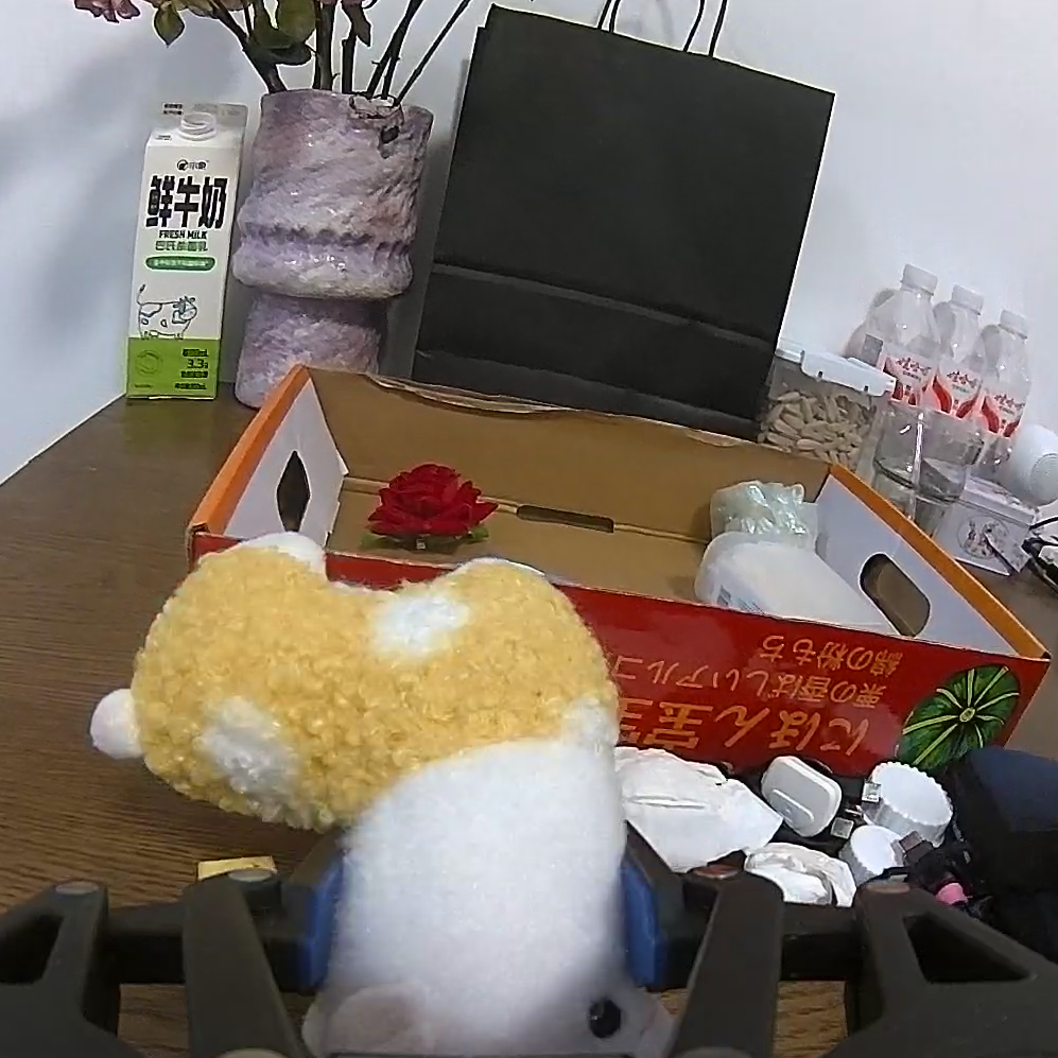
In a left-to-right scan of the image, is the white container seen at (187, 198) met before or after the midpoint?
before
With a depth crop keeping only points closer than some threshold, which of the red rose seen at (429, 500) or the plush toy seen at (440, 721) could be kept while the other is removed?
the plush toy
